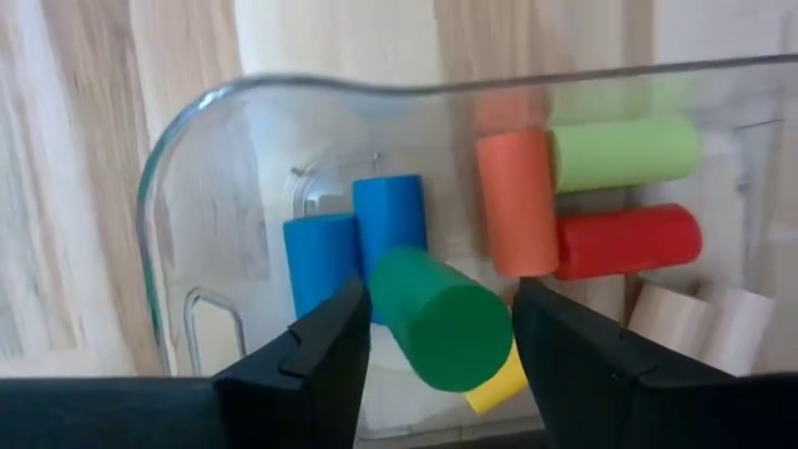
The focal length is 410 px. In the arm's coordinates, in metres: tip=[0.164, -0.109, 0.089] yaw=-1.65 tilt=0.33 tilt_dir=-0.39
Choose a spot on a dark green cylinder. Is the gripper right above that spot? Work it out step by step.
Dark green cylinder: pixel (439, 317)
Spot straight below the gripper: (440, 299)
Gap right in the picture: about -0.002 m
Gap up in the picture: about -0.004 m
Picture right, in the arm's axes = (cos(yaw), sin(yaw)) = (cos(-1.65), sin(-1.65)) = (-0.079, -0.997)
Picture up, in the arm's axes = (-sin(yaw), cos(yaw)) = (0.997, -0.079)
Move = gap right * picture right + gap up * picture up = -0.002 * (-0.079, -0.997) + (-0.004) * (0.997, -0.079) = (-0.004, 0.002) m
Goal = tip + move = (0.164, -0.109) + (-0.004, 0.002) = (0.160, -0.107) m
Distance to move = sqrt((-0.004)^2 + 0.002^2) = 0.004 m
Lined up (within 0.02 m)? 0.004 < 0.02, so yes
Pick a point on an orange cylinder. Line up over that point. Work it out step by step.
Orange cylinder: pixel (516, 198)
Spot straight below the gripper: (440, 299)
Gap right in the picture: about 0.044 m
Gap up in the picture: about 0.029 m
Picture right, in the arm's axes = (cos(yaw), sin(yaw)) = (cos(-1.65), sin(-1.65)) = (-0.079, -0.997)
Picture up, in the arm's axes = (-sin(yaw), cos(yaw)) = (0.997, -0.079)
Move = gap right * picture right + gap up * picture up = 0.044 * (-0.079, -0.997) + 0.029 * (0.997, -0.079) = (0.025, -0.046) m
Goal = tip + move = (0.164, -0.109) + (0.025, -0.046) = (0.189, -0.155) m
Distance to move = sqrt(0.025^2 + (-0.046)^2) = 0.052 m
Already lined up (within 0.02 m)? 0.052 >= 0.02, so no
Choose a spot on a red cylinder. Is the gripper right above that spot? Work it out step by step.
Red cylinder: pixel (624, 241)
Spot straight below the gripper: (440, 299)
Gap right in the picture: about 0.092 m
Gap up in the picture: about 0.010 m
Picture right, in the arm's axes = (cos(yaw), sin(yaw)) = (cos(-1.65), sin(-1.65)) = (-0.079, -0.997)
Picture up, in the arm's axes = (-sin(yaw), cos(yaw)) = (0.997, -0.079)
Move = gap right * picture right + gap up * picture up = 0.092 * (-0.079, -0.997) + 0.010 * (0.997, -0.079) = (0.003, -0.093) m
Goal = tip + move = (0.164, -0.109) + (0.003, -0.093) = (0.167, -0.202) m
Distance to move = sqrt(0.003^2 + (-0.093)^2) = 0.093 m
Lined up (within 0.02 m)? 0.093 >= 0.02, so no
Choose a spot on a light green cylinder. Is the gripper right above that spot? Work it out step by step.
Light green cylinder: pixel (624, 152)
Spot straight below the gripper: (440, 299)
Gap right in the picture: about 0.091 m
Gap up in the picture: about 0.048 m
Picture right, in the arm's axes = (cos(yaw), sin(yaw)) = (cos(-1.65), sin(-1.65)) = (-0.079, -0.997)
Picture up, in the arm's axes = (-sin(yaw), cos(yaw)) = (0.997, -0.079)
Move = gap right * picture right + gap up * picture up = 0.091 * (-0.079, -0.997) + 0.048 * (0.997, -0.079) = (0.041, -0.095) m
Goal = tip + move = (0.164, -0.109) + (0.041, -0.095) = (0.205, -0.204) m
Distance to move = sqrt(0.041^2 + (-0.095)^2) = 0.103 m
Lined up (within 0.02 m)? 0.103 >= 0.02, so no
